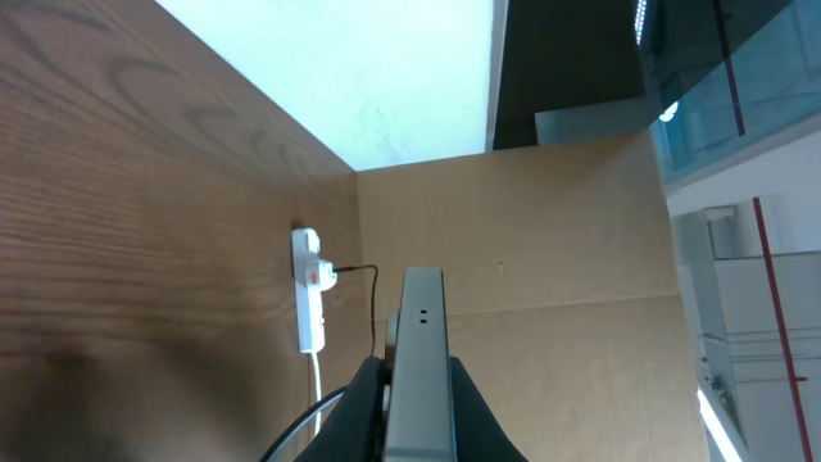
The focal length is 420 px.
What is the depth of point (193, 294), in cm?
44.3
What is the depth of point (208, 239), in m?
0.48
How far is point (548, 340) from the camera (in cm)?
99.3
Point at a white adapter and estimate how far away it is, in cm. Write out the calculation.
Location: (314, 276)
Edge pixels: (311, 229), (321, 349)
Apparent size = sqrt((321 - 311)**2 + (349 - 229)**2) = 120 px
Physical size ~ 20.7 cm
Depth = focal length * physical size / apparent size = 420 * 20.7 / 120 = 72.5 cm
